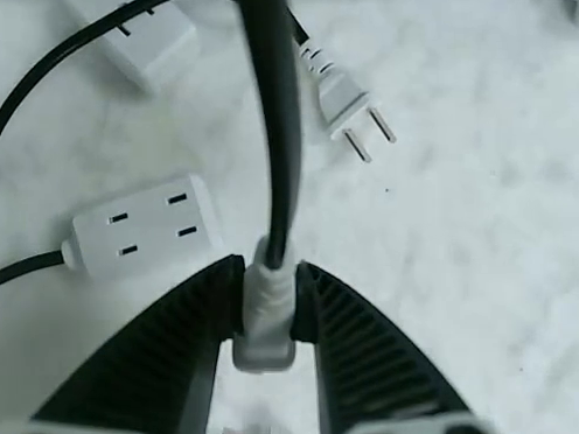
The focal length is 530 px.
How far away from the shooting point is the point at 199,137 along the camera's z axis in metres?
0.220

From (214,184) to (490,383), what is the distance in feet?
0.433

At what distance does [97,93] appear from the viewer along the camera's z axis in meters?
0.223

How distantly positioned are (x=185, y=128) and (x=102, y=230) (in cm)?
5.4

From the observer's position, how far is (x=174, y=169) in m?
0.218

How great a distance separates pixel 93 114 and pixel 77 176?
27 mm

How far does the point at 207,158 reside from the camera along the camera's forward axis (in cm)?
21.9

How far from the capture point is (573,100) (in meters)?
0.218

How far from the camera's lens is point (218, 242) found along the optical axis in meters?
0.206

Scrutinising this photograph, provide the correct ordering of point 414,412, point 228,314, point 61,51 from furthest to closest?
point 61,51 → point 228,314 → point 414,412

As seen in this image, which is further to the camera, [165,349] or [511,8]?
[511,8]

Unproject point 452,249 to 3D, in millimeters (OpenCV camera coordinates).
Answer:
(64, 12, 210)

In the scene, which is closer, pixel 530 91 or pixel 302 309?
pixel 302 309

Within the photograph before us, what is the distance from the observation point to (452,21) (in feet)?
0.719

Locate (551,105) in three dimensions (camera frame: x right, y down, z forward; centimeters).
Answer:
(10.6, -4.5, 21.7)

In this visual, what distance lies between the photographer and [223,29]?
0.224 m

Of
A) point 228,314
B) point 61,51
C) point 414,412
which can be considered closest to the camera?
point 414,412

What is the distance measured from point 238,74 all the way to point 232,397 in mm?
130

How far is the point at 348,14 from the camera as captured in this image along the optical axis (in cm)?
21.8

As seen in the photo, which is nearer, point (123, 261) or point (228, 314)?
point (228, 314)

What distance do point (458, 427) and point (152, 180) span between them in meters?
0.166

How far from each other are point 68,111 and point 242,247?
95 millimetres

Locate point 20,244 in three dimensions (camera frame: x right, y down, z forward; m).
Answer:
(-0.108, 0.011, 0.212)
